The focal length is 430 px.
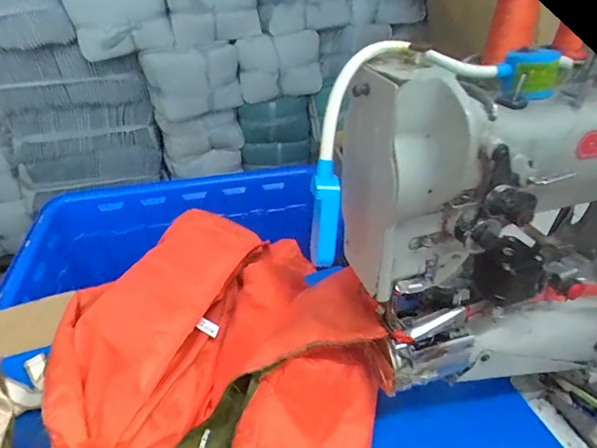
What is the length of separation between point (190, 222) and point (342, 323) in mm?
295

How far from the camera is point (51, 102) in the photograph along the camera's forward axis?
1.660 m

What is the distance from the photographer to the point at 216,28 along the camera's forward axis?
1.580 m

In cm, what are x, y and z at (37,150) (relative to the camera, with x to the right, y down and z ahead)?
(-105.4, -29.8, 172.8)

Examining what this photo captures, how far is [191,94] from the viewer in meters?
1.752

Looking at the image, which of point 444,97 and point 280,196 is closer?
point 444,97

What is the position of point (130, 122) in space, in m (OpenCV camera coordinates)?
(-0.706, -0.427, 1.794)

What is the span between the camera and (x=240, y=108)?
6.108ft

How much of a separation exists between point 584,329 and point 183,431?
436 millimetres

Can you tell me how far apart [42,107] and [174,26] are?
2.028 ft

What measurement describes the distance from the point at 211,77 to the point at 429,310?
5.008 ft

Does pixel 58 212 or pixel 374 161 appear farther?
pixel 58 212

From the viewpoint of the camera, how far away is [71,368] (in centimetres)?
47.2

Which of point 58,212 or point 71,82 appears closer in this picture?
point 58,212

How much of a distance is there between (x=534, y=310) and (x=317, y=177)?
294mm

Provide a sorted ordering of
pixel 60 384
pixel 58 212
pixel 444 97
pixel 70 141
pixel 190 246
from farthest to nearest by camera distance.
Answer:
1. pixel 70 141
2. pixel 58 212
3. pixel 190 246
4. pixel 60 384
5. pixel 444 97

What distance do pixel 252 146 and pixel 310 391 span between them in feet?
5.568

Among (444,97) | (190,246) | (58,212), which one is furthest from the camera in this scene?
(58,212)

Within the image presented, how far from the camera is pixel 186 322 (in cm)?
46.9

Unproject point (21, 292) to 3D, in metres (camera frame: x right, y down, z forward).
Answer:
(-0.682, 0.169, 1.053)

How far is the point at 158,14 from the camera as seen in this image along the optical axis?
1.511 metres

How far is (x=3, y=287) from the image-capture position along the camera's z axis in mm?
1080

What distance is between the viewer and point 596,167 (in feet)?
1.106
